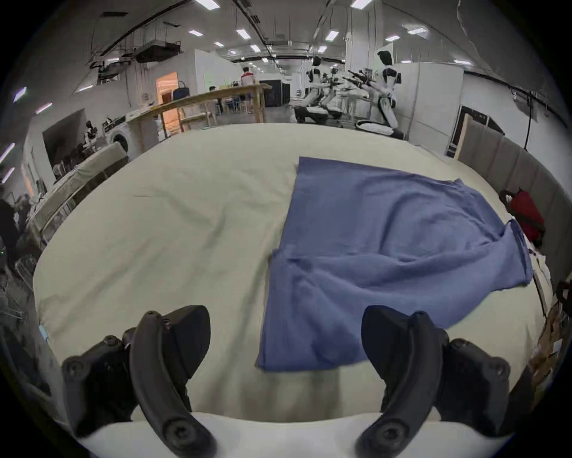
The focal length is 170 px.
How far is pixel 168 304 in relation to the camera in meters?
0.13

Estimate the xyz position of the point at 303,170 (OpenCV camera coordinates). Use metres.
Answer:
(0.033, -0.117, 0.321)

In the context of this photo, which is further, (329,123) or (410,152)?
(329,123)

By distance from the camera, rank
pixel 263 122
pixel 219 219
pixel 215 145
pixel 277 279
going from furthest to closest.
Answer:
pixel 263 122, pixel 215 145, pixel 219 219, pixel 277 279

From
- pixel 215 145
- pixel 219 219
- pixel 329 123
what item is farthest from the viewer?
pixel 329 123

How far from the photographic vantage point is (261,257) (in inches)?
6.89

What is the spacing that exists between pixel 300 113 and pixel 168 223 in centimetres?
367.1

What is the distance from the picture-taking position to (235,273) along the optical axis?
0.531 ft

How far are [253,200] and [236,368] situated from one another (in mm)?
218

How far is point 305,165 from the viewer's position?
331 millimetres

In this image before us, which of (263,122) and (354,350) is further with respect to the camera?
(263,122)

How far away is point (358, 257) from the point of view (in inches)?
6.53

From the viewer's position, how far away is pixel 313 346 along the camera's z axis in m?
0.11

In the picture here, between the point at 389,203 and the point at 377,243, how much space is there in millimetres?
101

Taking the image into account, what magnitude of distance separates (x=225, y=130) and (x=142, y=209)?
26.11 inches

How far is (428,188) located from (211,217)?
45.2 centimetres

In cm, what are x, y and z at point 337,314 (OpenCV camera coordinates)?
(4.2, 6.9, 12.4)

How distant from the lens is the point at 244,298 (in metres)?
0.14

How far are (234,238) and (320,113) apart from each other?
3.74 meters

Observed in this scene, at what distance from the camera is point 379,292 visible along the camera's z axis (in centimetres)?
13.9

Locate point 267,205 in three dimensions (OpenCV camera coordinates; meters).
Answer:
(-0.027, -0.035, 0.243)

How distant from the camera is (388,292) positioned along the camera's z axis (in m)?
0.14

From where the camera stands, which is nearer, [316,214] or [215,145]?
[316,214]
